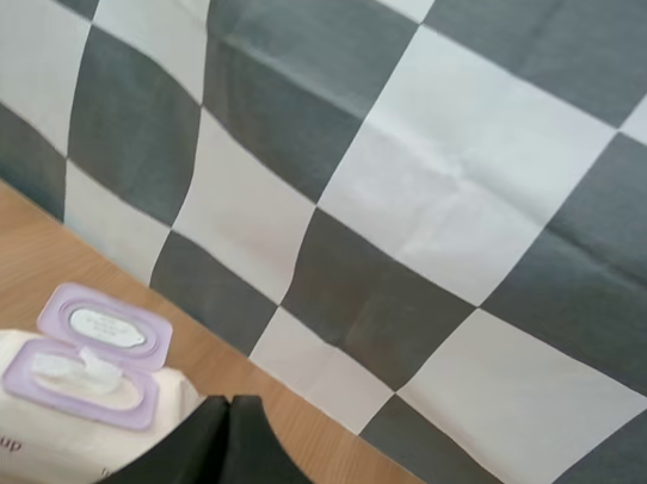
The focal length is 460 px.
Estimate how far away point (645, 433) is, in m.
0.37
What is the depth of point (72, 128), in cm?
52.6
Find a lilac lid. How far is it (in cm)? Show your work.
Position in the image: (81, 316)
Endpoints: (47, 304), (167, 348)
Size in the image = sqrt((167 - 47)^2 + (348 - 304)^2) = 128 px
Actual size ≈ 10.9 cm
Distance = focal length * actual size / size in the image = 460 * 10.9 / 128 = 39.2 cm
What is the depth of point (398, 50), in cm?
33.9
